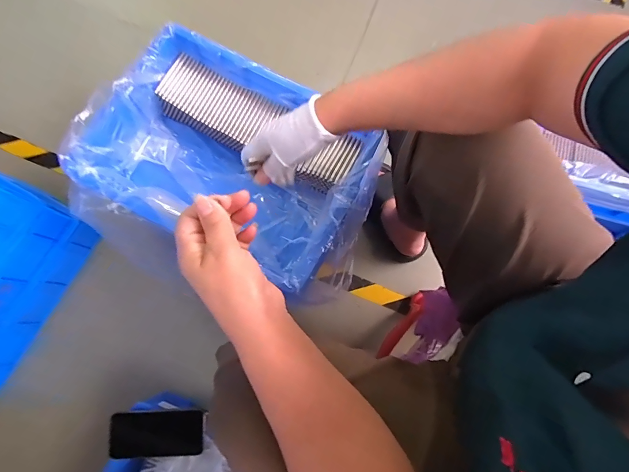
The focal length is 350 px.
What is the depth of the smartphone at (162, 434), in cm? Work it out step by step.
Edges: (109, 435), (203, 432)
Actual size across the line of sight ≈ 16.7 cm
Apparent size = √((203 - 109)² + (435 - 432)²) = 94 px
Depth = focal length × actual size / apparent size = 350 × 16.7 / 94 = 62.2 cm
